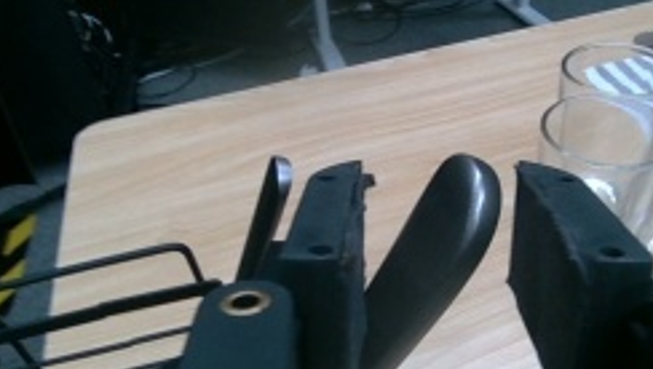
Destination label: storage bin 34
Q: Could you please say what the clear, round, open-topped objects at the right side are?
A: Drinking glasses
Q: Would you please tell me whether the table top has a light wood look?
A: Yes, the table top has a light wood-grain look.
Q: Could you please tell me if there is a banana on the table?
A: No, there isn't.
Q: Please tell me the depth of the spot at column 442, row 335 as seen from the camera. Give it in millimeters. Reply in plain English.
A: About 319 millimeters from the camera.
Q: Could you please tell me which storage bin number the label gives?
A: Bin 34
